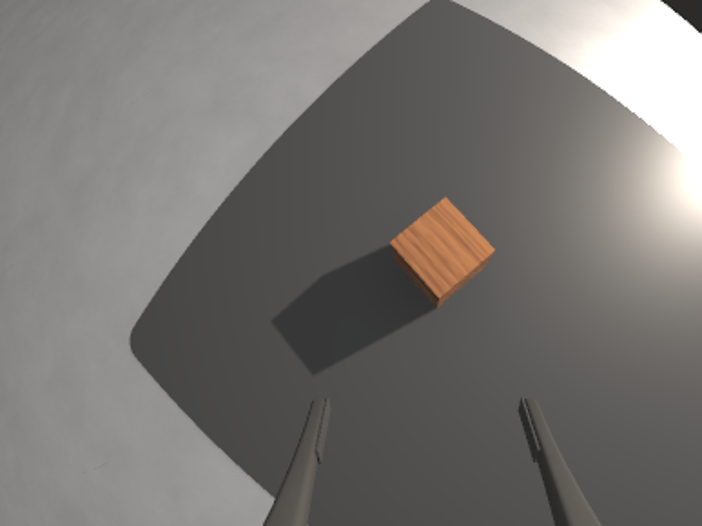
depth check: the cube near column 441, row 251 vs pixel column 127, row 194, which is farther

Pixel column 127, row 194.

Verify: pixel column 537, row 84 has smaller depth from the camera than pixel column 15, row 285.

Yes.

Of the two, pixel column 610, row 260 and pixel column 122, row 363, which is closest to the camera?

Pixel column 610, row 260.

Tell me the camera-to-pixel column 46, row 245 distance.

32.5 centimetres.

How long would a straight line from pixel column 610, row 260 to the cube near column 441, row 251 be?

12.2 centimetres.

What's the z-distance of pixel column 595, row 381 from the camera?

22.0 centimetres.

